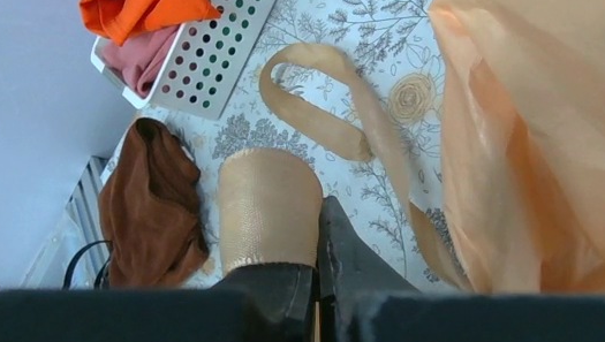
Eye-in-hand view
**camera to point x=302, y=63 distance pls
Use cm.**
~44.6 centimeters

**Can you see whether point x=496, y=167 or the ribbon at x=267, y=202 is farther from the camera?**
point x=496, y=167

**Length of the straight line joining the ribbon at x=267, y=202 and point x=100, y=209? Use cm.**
~54.4 centimeters

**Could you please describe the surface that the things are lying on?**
They are on a pale surface printed with flowers and leafy sprigs.

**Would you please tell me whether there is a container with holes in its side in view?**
Yes, there is.

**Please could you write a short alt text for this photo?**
A dark gripper reaches toward a roll of tan ribbon-like material among cloths, a basket and a peach-coloured sheet.

